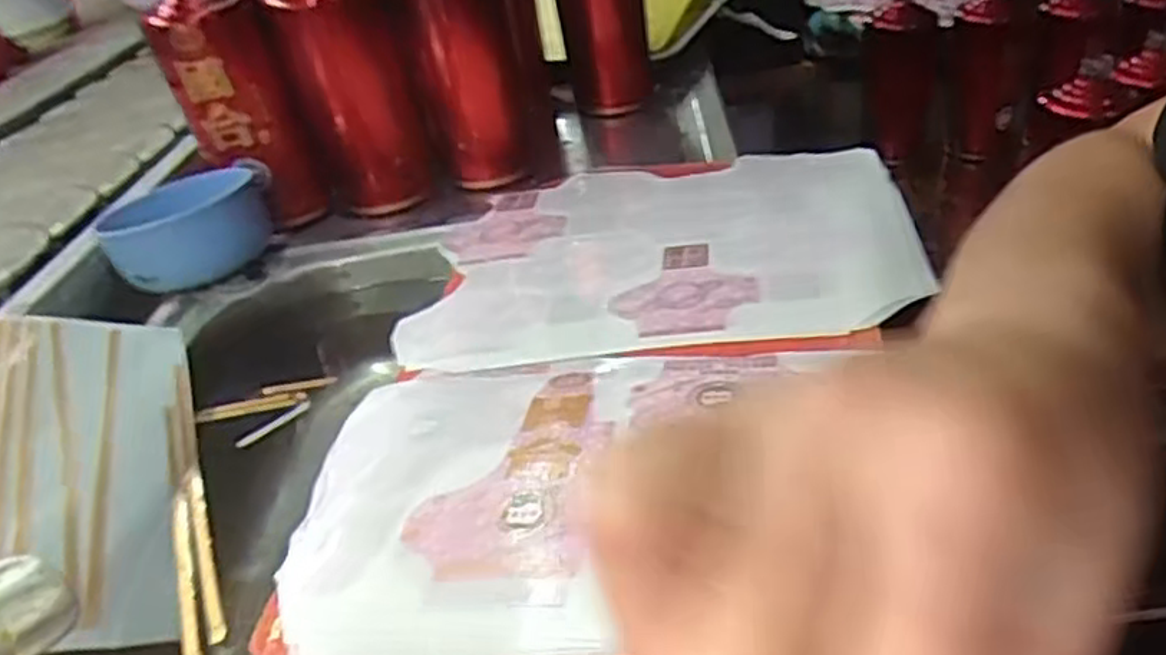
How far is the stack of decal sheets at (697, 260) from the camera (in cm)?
60.6
